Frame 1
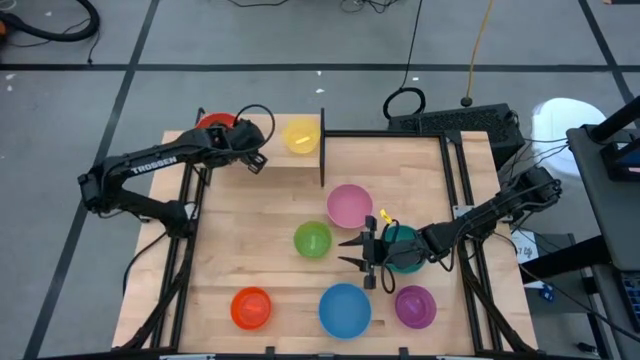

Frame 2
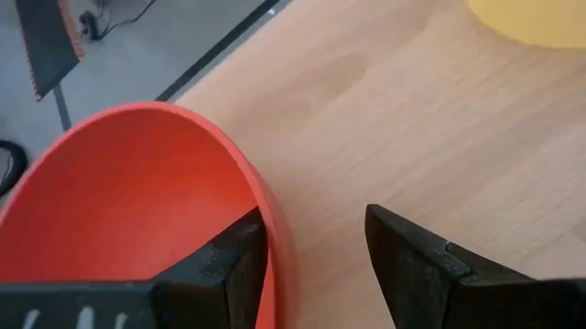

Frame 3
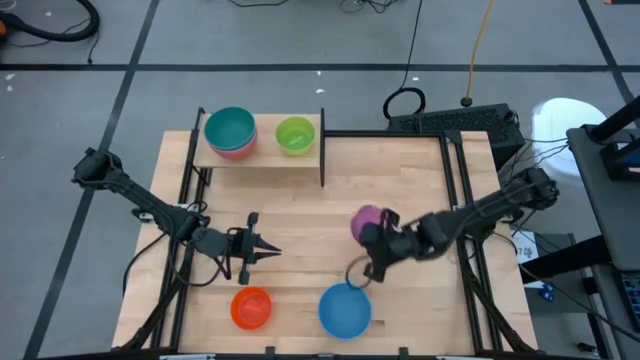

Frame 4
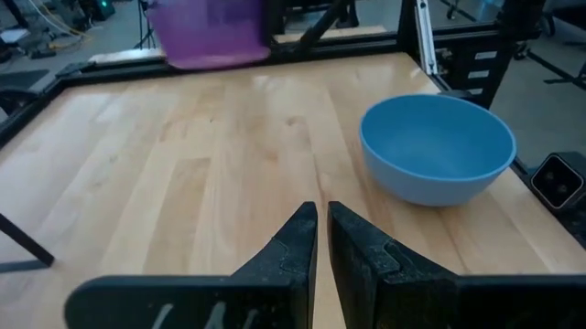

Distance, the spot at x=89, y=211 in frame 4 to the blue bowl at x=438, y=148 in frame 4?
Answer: The distance from the spot at x=89, y=211 in frame 4 to the blue bowl at x=438, y=148 in frame 4 is 0.425 metres.
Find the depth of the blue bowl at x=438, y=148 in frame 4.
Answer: The distance from the camera to the blue bowl at x=438, y=148 in frame 4 is 0.356 metres.
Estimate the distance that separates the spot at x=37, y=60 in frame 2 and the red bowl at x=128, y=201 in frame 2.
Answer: The distance from the spot at x=37, y=60 in frame 2 to the red bowl at x=128, y=201 in frame 2 is 2.846 metres.
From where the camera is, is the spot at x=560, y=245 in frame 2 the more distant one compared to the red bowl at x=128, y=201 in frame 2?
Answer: no
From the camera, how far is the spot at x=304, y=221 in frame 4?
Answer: From the lens, the spot at x=304, y=221 in frame 4 is about 0.086 metres away.
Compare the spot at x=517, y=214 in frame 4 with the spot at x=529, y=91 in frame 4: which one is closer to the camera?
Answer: Between the spot at x=517, y=214 in frame 4 and the spot at x=529, y=91 in frame 4, the one that comes first in depth is the spot at x=517, y=214 in frame 4.
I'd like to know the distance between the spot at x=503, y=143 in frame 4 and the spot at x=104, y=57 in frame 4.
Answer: The segment joining the spot at x=503, y=143 in frame 4 and the spot at x=104, y=57 in frame 4 has a length of 0.804 metres.
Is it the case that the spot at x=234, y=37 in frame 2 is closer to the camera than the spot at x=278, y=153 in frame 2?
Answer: no
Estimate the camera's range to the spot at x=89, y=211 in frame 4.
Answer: The spot at x=89, y=211 in frame 4 has a depth from the camera of 0.351 metres.
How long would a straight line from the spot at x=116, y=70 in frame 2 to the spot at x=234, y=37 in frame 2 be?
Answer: The distance from the spot at x=116, y=70 in frame 2 to the spot at x=234, y=37 in frame 2 is 0.861 metres.
